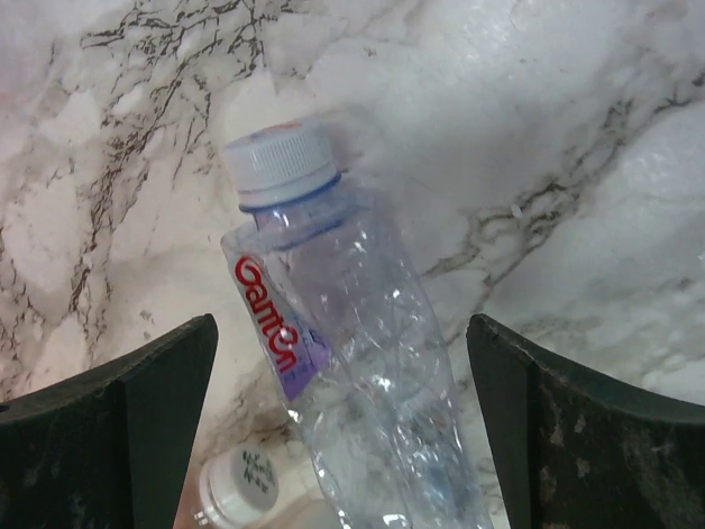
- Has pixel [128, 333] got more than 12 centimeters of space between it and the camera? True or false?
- true
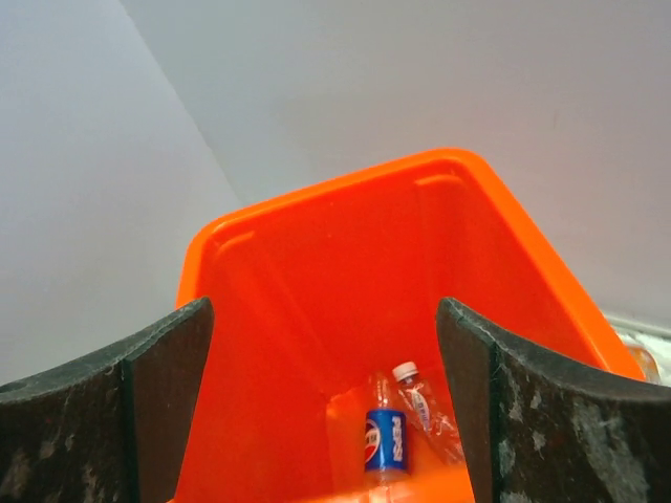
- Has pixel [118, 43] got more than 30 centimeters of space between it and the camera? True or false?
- true
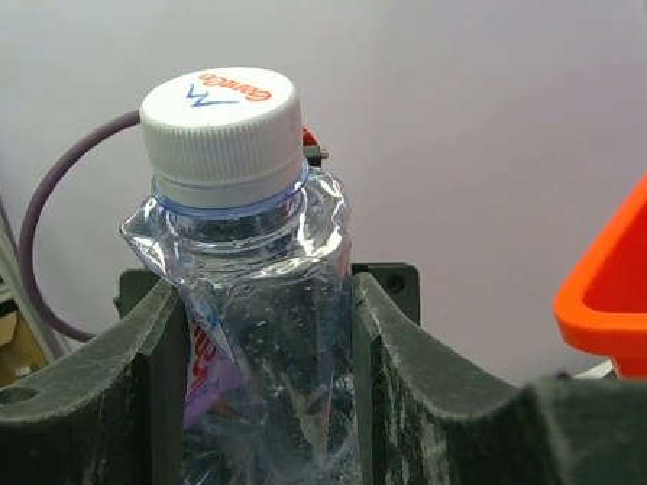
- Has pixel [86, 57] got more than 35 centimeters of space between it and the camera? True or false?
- true
